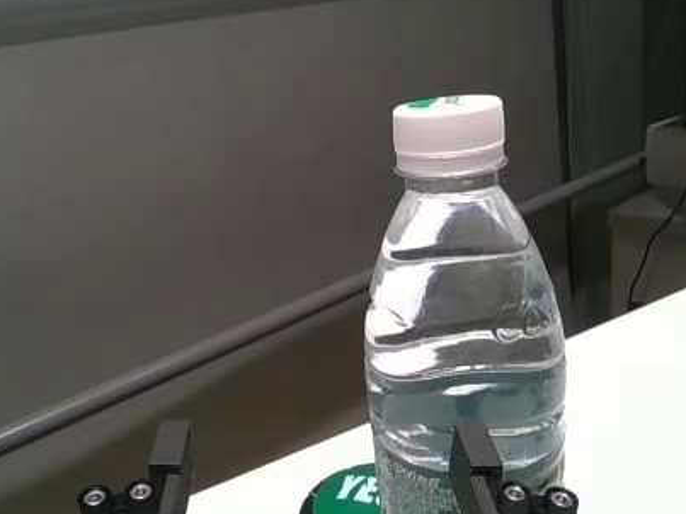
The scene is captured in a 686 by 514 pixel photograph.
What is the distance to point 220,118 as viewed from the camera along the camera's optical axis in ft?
2.78

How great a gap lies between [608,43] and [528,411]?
4.446ft

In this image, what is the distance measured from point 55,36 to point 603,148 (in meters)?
1.20

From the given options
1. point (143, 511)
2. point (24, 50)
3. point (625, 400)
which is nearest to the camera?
point (143, 511)

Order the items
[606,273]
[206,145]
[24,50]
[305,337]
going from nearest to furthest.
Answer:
[24,50], [206,145], [305,337], [606,273]

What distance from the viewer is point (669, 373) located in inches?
18.64

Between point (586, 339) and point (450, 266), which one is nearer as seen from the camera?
point (450, 266)

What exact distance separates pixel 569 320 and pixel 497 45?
2.102 feet

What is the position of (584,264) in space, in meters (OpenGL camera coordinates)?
(0.506, -0.016, -1.448)

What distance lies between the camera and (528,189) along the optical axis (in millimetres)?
1295

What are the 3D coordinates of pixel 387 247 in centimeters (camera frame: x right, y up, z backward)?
(1.3, 0.3, -21.1)

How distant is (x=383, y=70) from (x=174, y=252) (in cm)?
42.1

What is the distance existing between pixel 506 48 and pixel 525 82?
0.273ft

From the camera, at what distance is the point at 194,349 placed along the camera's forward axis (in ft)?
2.21

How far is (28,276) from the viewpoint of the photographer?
28.62 inches

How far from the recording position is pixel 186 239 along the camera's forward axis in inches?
33.34

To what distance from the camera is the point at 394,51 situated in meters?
1.01

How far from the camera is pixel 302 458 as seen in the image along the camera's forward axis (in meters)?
0.42

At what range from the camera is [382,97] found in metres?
1.01

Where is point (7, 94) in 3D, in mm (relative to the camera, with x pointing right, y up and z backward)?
(-357, 173, -680)

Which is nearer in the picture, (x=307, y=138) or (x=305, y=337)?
(x=307, y=138)

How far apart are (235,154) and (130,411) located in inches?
14.42

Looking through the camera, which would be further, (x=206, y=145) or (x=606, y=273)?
(x=606, y=273)
